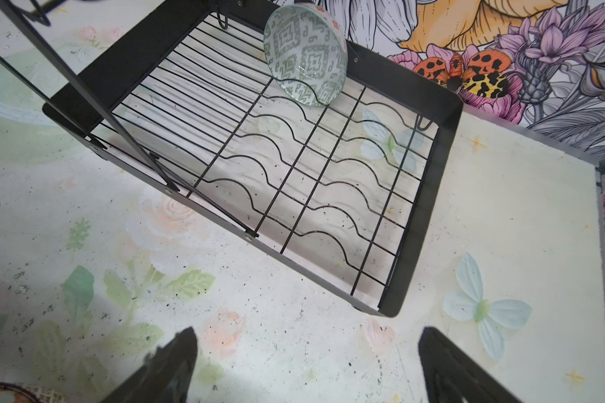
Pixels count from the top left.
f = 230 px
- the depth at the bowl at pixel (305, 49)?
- Estimated at 13.1 inches.
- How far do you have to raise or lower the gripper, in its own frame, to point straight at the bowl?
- Shift 5.1 inches up to line up.
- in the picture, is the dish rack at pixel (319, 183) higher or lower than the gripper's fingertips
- The dish rack at pixel (319, 183) is higher in the picture.
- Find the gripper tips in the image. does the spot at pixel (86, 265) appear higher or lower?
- In the image, the spot at pixel (86, 265) appears higher than the gripper tips.
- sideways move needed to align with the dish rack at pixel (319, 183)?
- Something like 0.6 inches right.
